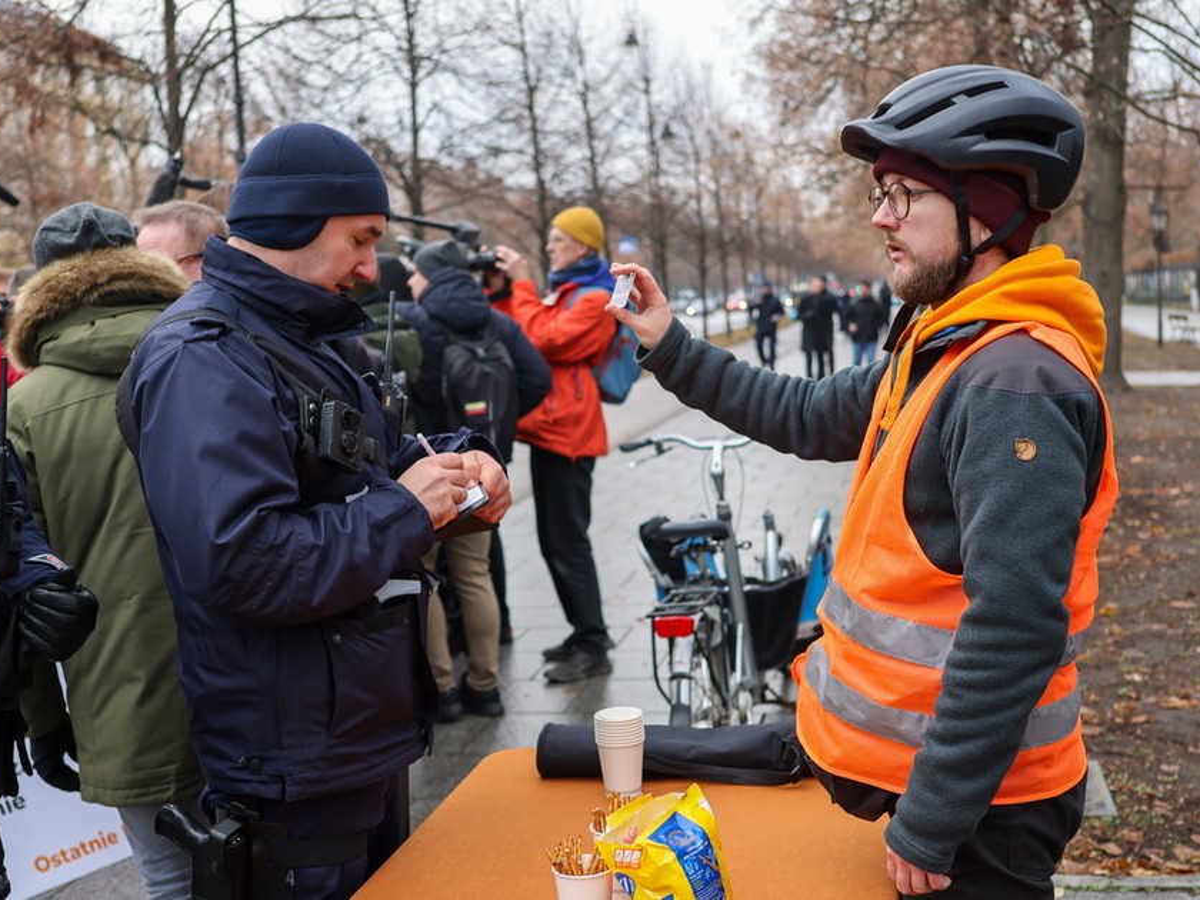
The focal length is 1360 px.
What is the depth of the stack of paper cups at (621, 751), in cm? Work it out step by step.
Edges: (618, 706), (618, 796)
Physical span ≈ 17.4 cm
Apparent span = 796 − 706 = 90 px
Depth = focal length × physical span / apparent span = 1360 × 17.4 / 90 = 262.9 cm
